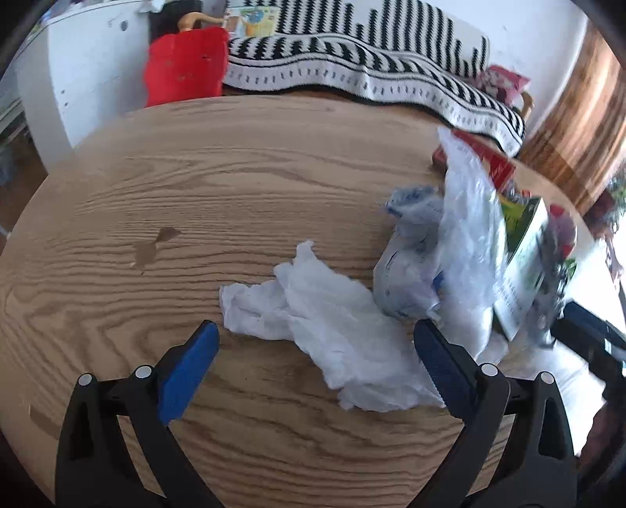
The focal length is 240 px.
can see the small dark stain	1
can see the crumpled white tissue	1
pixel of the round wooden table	<196, 219>
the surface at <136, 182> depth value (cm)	17
